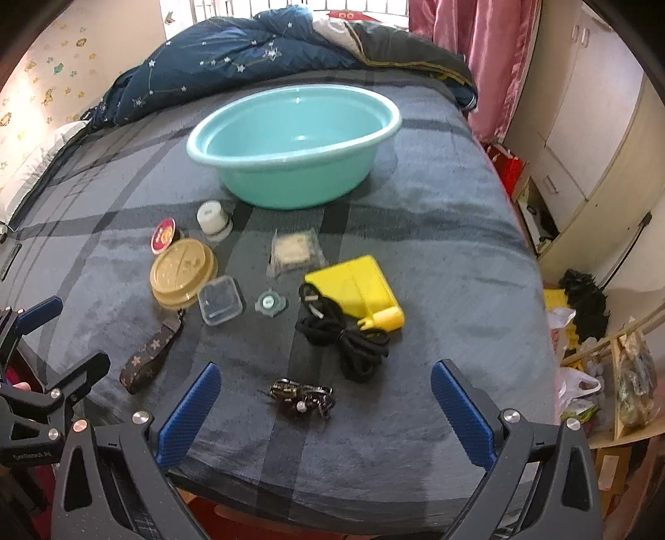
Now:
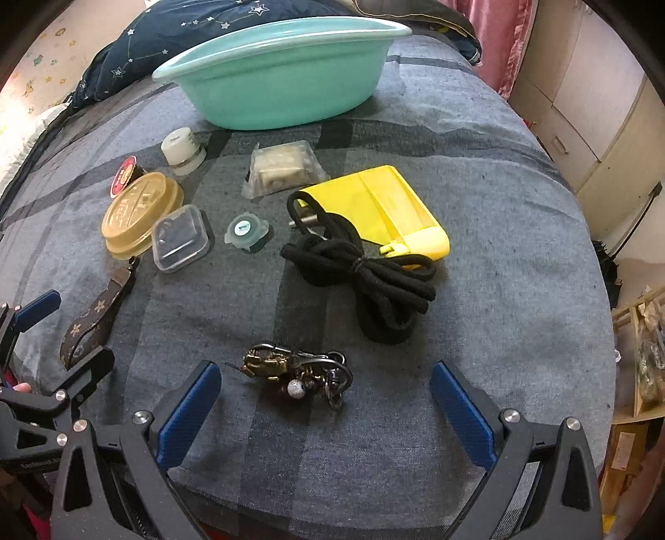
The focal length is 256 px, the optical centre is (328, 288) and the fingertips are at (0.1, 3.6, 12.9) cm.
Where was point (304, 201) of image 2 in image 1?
[309, 287]
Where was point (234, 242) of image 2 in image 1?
[262, 310]
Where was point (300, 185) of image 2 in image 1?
[307, 267]
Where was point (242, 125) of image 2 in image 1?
[261, 204]
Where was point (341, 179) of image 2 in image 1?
[336, 267]
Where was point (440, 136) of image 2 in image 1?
[418, 218]
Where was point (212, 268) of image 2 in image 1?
[246, 325]
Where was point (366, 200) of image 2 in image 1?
[351, 285]
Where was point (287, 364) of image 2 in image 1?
[296, 392]
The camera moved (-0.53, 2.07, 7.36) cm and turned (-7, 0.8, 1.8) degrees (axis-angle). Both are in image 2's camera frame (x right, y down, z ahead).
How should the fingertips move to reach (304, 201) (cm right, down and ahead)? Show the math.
In image 1: (309, 287)
Lens distortion: small
With the camera's turn undone = (309, 287) rotated by (7, -0.8, -1.8) degrees = (305, 256)
Shift in y = 256 - 201 = 55 px
Pixels from centre = 256 - 288 = -32 px
Depth = (focal length * move down - pixels from centre * move ahead) / shift = (256 * 2.07 - (-32) * 7.36) / 55 = (529.92 - (-235.52)) / 55 = 765.44 / 55 = 13.9 cm
Right of the camera ≈ -1.4 cm
Down from the camera ≈ -4.9 cm
Offset = (right, down, depth) - fingertips = (-1.4, -4.9, 13.9) - (0.1, 3.6, 12.9) = (-1.5, -8.5, 1.0) cm
Between the fingers? no
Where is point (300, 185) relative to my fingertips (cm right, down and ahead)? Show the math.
In image 1: (307, 267)
Lens distortion: too large to triangulate
Depth by eye ≈ 16.0 cm
Right of the camera ≈ -1.9 cm
Down from the camera ≈ -6.9 cm
Offset = (right, down, depth) - fingertips = (-1.9, -6.9, 16.0) - (0.1, 3.6, 12.9) = (-2.0, -10.5, 3.1) cm
Between the fingers? no
